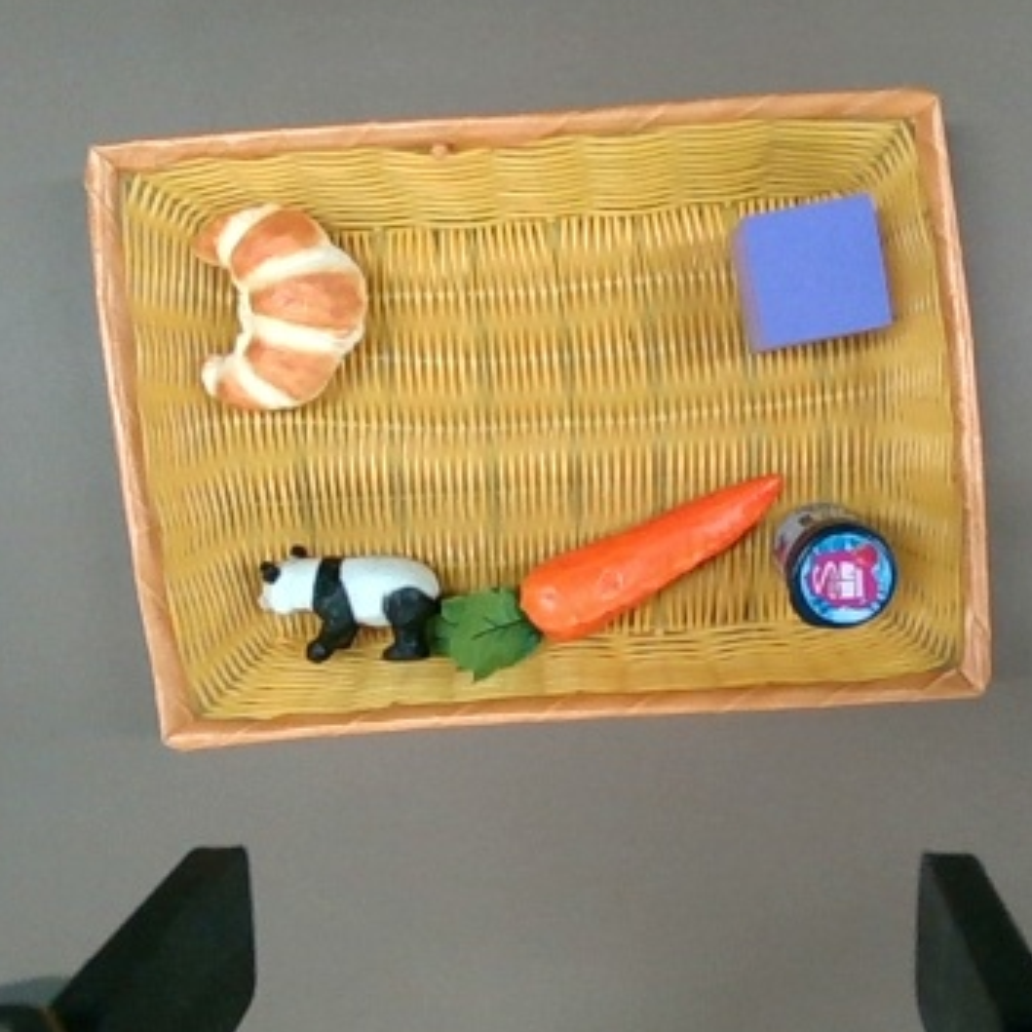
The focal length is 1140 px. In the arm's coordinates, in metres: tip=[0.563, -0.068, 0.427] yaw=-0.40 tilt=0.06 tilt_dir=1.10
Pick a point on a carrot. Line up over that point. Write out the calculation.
Carrot: at (618, 574)
Spot straight below the gripper: (633, 593)
Offset right in the image ≈ -0.007 m
Offset up in the image ≈ 0.010 m
Image right, in the arm's axes = (cos(yaw), sin(yaw)) = (cos(-0.40), sin(-0.40)) = (0.921, -0.389)
Image up, in the arm's axes = (-sin(yaw), cos(yaw)) = (0.389, 0.921)
Move = offset right * image right + offset up * image up = -0.007 * (0.921, -0.389) + 0.010 * (0.389, 0.921) = (-0.003, 0.012) m
New position = tip + move = (0.563, -0.068) + (-0.003, 0.012) = (0.560, -0.056) m
Length of the move = sqrt((-0.003)^2 + 0.012^2) = 0.012 m
Lined up to begin with (within 0.02 m)? 0.012 < 0.02, so yes
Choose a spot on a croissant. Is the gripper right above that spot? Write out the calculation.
Croissant: at (299, 282)
Spot straight below the gripper: (633, 593)
Offset right in the image ≈ -0.152 m
Offset up in the image ≈ 0.151 m
Image right, in the arm's axes = (cos(yaw), sin(yaw)) = (cos(-0.40), sin(-0.40)) = (0.921, -0.389)
Image up, in the arm's axes = (-sin(yaw), cos(yaw)) = (0.389, 0.921)
Move = offset right * image right + offset up * image up = -0.152 * (0.921, -0.389) + 0.151 * (0.389, 0.921) = (-0.081, 0.198) m
New position = tip + move = (0.563, -0.068) + (-0.081, 0.198) = (0.482, 0.130) m
Length of the move = sqrt((-0.081)^2 + 0.198^2) = 0.214 m
Lined up (within 0.02 m)? 0.214 >= 0.02, so no
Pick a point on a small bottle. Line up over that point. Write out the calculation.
Small bottle: at (837, 565)
Spot straight below the gripper: (633, 593)
Offset right in the image ≈ 0.091 m
Offset up in the image ≈ 0.018 m
Image right, in the arm's axes = (cos(yaw), sin(yaw)) = (cos(-0.40), sin(-0.40)) = (0.921, -0.389)
Image up, in the arm's axes = (-sin(yaw), cos(yaw)) = (0.389, 0.921)
Move = offset right * image right + offset up * image up = 0.091 * (0.921, -0.389) + 0.018 * (0.389, 0.921) = (0.091, -0.019) m
New position = tip + move = (0.563, -0.068) + (0.091, -0.019) = (0.654, -0.087) m
Length of the move = sqrt(0.091^2 + (-0.019)^2) = 0.093 m
Lined up to begin with (within 0.02 m)? 0.093 >= 0.02, so no
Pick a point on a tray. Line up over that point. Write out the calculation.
Tray: at (551, 384)
Spot straight below the gripper: (633, 593)
Offset right in the image ≈ -0.040 m
Offset up in the image ≈ 0.105 m
Image right, in the arm's axes = (cos(yaw), sin(yaw)) = (cos(-0.40), sin(-0.40)) = (0.921, -0.389)
Image up, in the arm's axes = (-sin(yaw), cos(yaw)) = (0.389, 0.921)
Move = offset right * image right + offset up * image up = -0.040 * (0.921, -0.389) + 0.105 * (0.389, 0.921) = (0.004, 0.112) m
New position = tip + move = (0.563, -0.068) + (0.004, 0.112) = (0.567, 0.044) m
Length of the move = sqrt(0.004^2 + 0.112^2) = 0.112 m
Lined up to begin with (within 0.02 m)? 0.112 >= 0.02, so no
